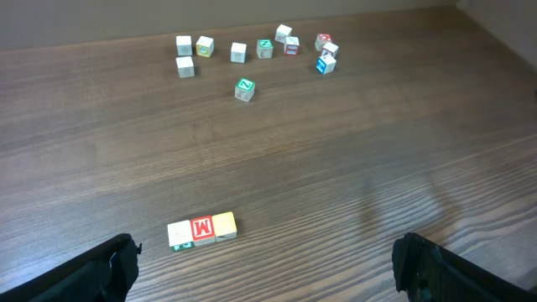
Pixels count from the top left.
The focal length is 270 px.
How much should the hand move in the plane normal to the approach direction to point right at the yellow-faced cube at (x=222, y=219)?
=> 6.5cm to the left and 17.9cm down
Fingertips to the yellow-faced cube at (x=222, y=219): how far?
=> around 29.8cm
